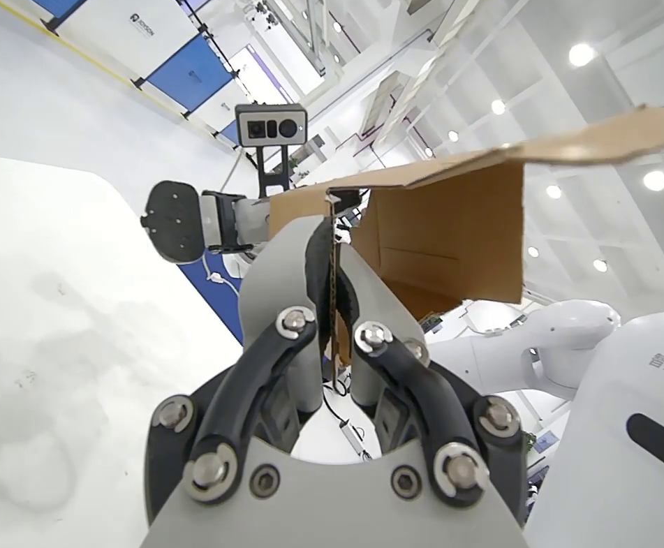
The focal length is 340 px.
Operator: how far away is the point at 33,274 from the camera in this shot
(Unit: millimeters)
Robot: 402 mm
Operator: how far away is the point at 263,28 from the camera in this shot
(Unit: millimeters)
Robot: 6360 mm
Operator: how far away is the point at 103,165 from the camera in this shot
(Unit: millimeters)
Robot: 2126 mm
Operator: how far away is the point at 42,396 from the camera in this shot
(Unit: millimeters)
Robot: 329 mm
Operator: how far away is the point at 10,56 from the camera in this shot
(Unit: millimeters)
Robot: 1824 mm
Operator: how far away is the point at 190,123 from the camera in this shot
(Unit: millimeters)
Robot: 4894 mm
